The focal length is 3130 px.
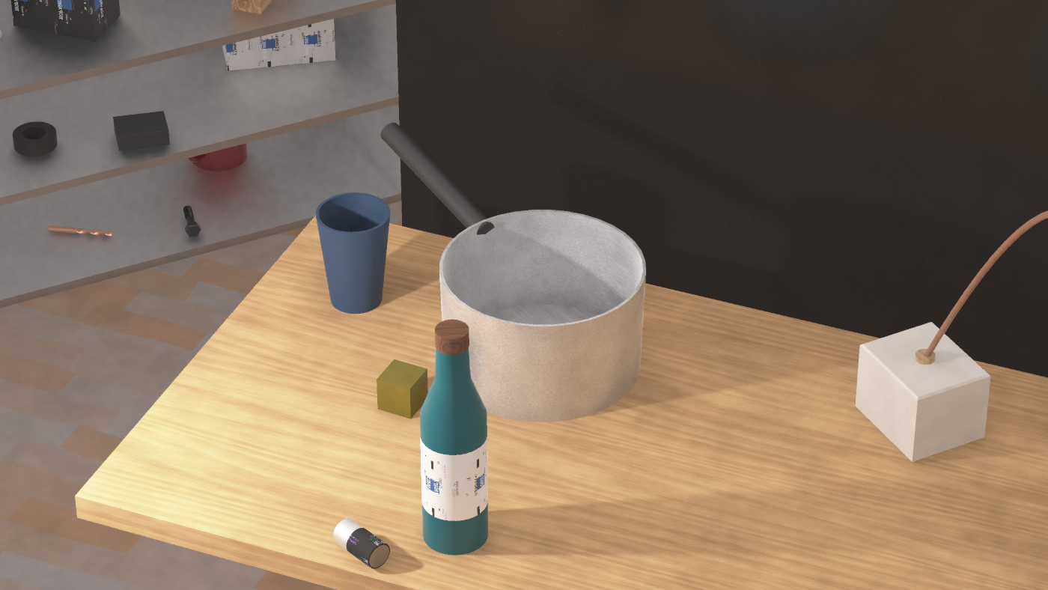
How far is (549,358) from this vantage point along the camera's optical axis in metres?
2.97

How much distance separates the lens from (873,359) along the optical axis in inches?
116.99

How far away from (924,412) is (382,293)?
1.914 ft

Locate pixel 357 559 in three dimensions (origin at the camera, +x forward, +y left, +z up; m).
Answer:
(2.844, 0.151, -0.240)

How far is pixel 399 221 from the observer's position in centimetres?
442.5

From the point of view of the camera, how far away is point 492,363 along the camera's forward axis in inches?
117.57

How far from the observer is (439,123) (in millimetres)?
3482

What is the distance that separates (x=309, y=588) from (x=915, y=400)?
3.567ft

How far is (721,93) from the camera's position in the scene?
10.864 feet

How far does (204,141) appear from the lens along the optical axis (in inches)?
168.34

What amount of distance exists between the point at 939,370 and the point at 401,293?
574 mm

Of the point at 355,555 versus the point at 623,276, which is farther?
the point at 623,276

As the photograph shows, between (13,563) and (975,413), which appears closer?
(975,413)

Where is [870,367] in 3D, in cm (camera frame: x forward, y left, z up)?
(298.0, -33.0, -6.9)

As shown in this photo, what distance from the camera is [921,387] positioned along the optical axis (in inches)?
115.33

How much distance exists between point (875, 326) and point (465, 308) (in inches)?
23.97

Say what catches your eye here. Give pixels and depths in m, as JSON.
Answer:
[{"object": "bottle", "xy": [454, 449], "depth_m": 2.780}, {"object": "battery", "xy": [361, 543], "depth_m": 2.827}]
